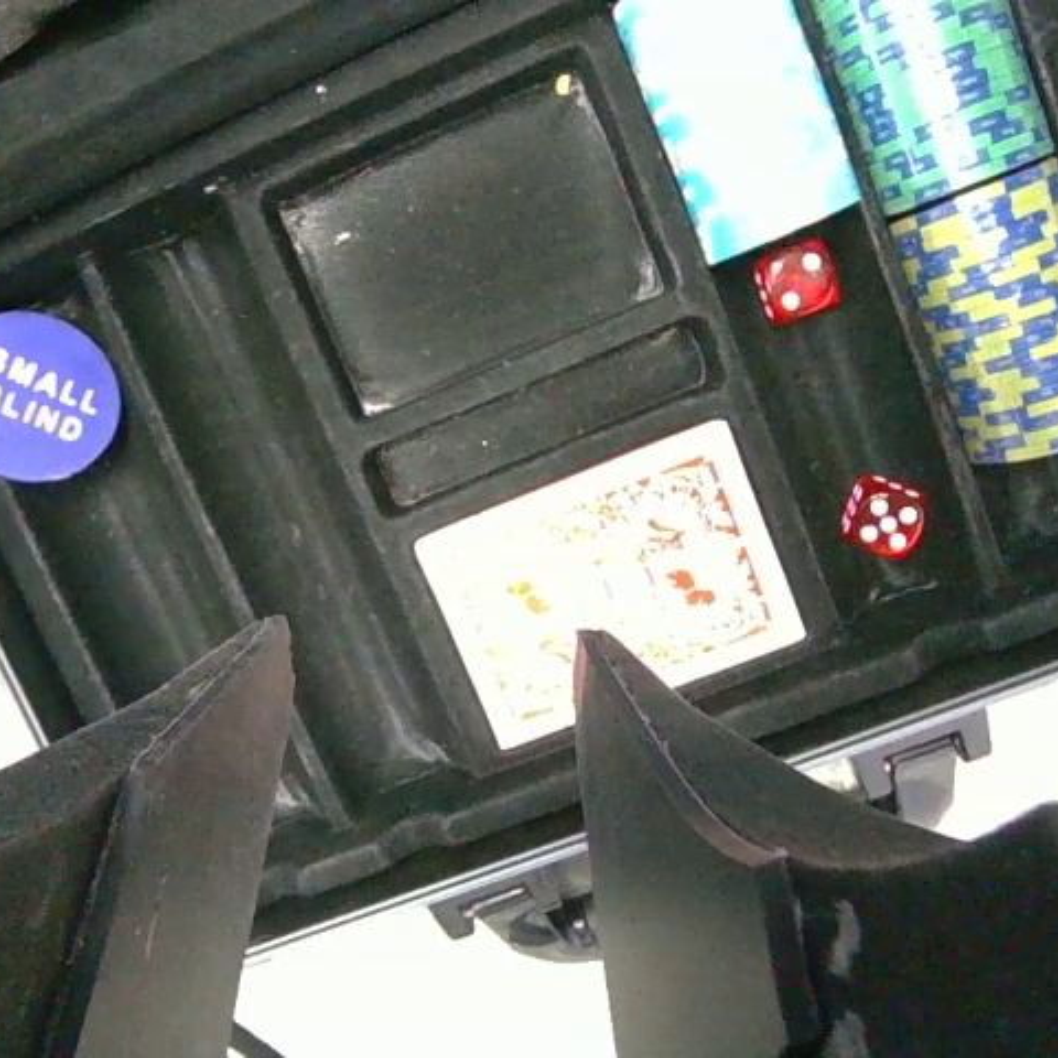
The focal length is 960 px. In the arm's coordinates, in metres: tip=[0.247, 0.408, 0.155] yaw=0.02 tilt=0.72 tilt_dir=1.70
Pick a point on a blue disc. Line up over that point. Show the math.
Blue disc: at (29, 397)
Where the gripper would land: (489, 528)
Error right in the picture: about -0.127 m
Error up in the picture: about 0.037 m
Picture right, in the arm's axes = (cos(yaw), sin(yaw)) = (cos(0.02), sin(0.02)) = (1.000, 0.020)
Picture up, in the arm's axes = (-sin(yaw), cos(yaw)) = (-0.020, 1.000)
Move = error right * picture right + error up * picture up = -0.127 * (1.000, 0.020) + 0.037 * (-0.020, 1.000) = (-0.128, 0.034) m
New position = tip + move = (0.247, 0.408) + (-0.128, 0.034) = (0.119, 0.442) m
Length of the move = sqrt((-0.128)^2 + 0.034^2) = 0.132 m
Lined up to begin with (within 0.02 m)? 0.132 >= 0.02, so no
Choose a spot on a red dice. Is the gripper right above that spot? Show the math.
Red dice: at (884, 512)
Where the gripper would land: (489, 528)
Error right in the picture: about 0.106 m
Error up in the picture: about 0.005 m
Picture right, in the arm's axes = (cos(yaw), sin(yaw)) = (cos(0.02), sin(0.02)) = (1.000, 0.020)
Picture up, in the arm's axes = (-sin(yaw), cos(yaw)) = (-0.020, 1.000)
Move = error right * picture right + error up * picture up = 0.106 * (1.000, 0.020) + 0.005 * (-0.020, 1.000) = (0.106, 0.007) m
New position = tip + move = (0.247, 0.408) + (0.106, 0.007) = (0.353, 0.415) m
Length of the move = sqrt(0.106^2 + 0.007^2) = 0.106 m
Lined up (within 0.02 m)? 0.106 >= 0.02, so no
